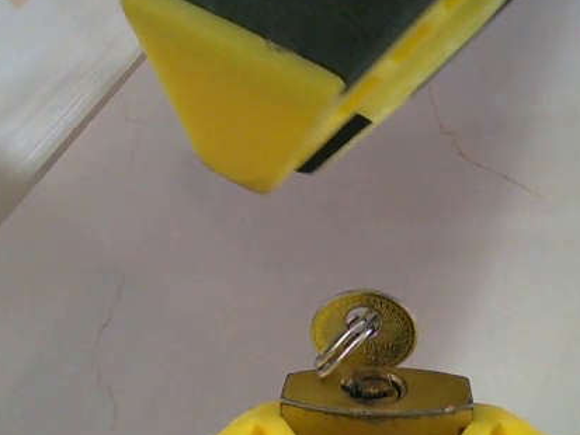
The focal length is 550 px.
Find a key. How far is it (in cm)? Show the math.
Pixel: (364, 323)
Opposite edges: (312, 338), (413, 322)
Apparent size = √((413 − 312)² + (338 − 322)²) = 102 px
Actual size ≈ 1.9 cm
Distance from the camera = focal length × actual size / apparent size = 550 × 1.9 / 102 = 10.2 cm
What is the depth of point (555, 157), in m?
0.303
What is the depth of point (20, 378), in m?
0.364
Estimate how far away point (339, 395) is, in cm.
8.7
